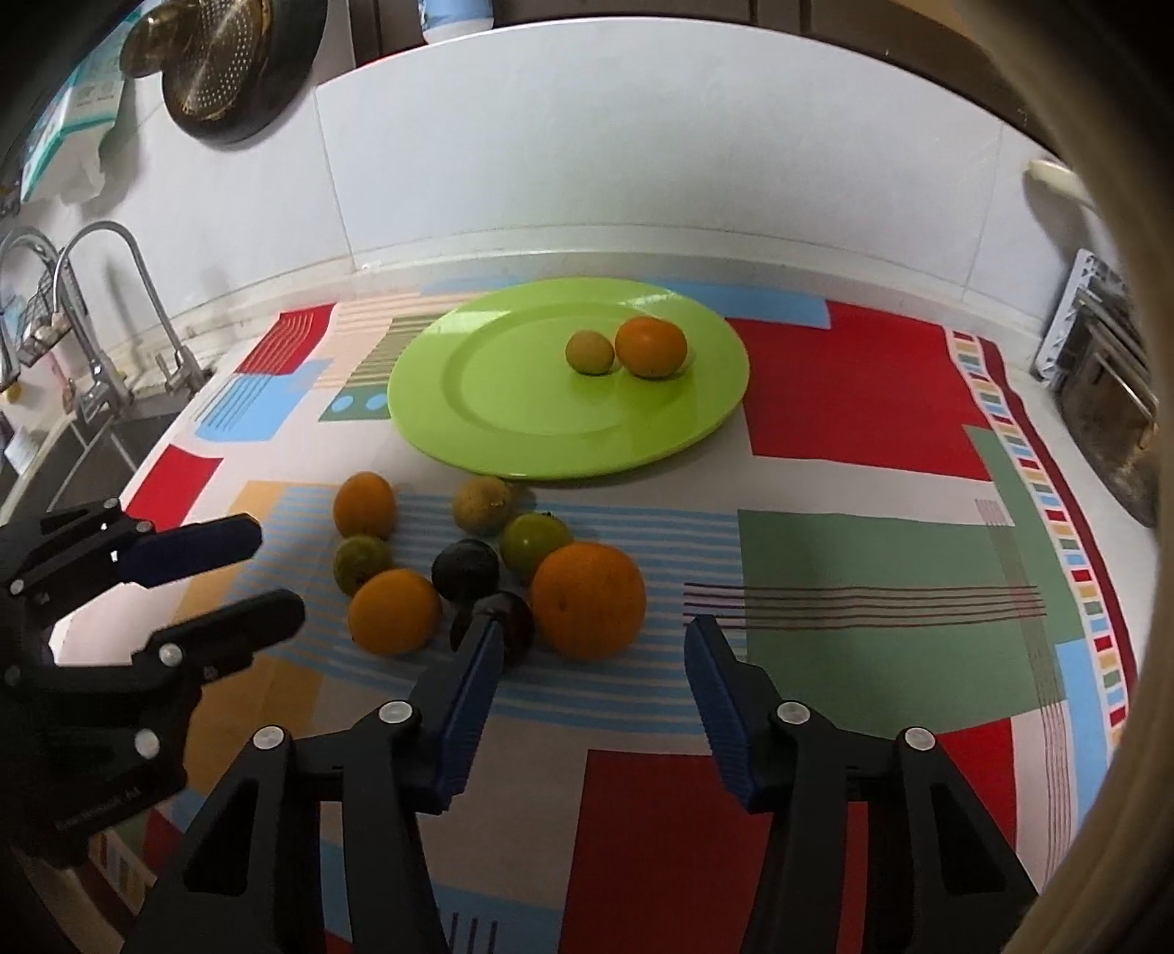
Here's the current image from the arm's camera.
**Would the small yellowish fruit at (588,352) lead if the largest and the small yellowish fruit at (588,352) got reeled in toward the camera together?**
no

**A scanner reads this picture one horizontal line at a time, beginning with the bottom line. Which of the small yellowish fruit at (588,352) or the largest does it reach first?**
the largest

